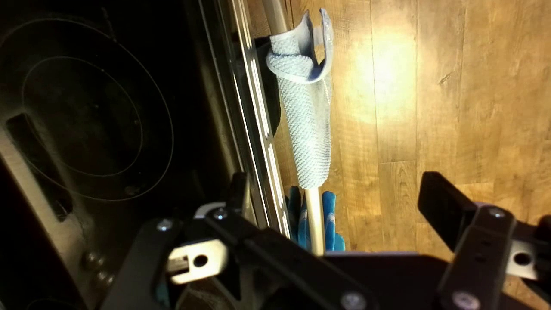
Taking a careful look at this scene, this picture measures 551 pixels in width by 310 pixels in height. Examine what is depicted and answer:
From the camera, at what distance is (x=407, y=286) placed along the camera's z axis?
83 mm

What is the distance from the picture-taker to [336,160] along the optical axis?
138.5 cm

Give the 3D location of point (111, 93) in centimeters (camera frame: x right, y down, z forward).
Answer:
(-19.7, -7.4, 37.5)

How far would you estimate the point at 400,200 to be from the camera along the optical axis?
1.423 m

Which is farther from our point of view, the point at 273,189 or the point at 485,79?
the point at 485,79

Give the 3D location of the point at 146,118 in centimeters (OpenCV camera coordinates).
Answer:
(-15.8, -4.4, 38.0)

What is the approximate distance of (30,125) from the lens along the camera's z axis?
0.423 m

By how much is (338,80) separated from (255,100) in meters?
0.898

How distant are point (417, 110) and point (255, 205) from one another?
3.381 feet

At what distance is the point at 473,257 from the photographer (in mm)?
85

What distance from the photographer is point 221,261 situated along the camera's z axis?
117 mm

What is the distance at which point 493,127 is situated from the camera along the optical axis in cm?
122.5

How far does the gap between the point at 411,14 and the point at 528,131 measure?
64.7cm

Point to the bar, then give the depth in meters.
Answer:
(316, 219), 0.492 meters

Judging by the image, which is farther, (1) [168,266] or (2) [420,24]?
(2) [420,24]

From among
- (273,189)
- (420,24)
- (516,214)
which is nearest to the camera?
(273,189)

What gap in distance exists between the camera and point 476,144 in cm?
126.5

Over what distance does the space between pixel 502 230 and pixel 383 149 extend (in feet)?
4.204
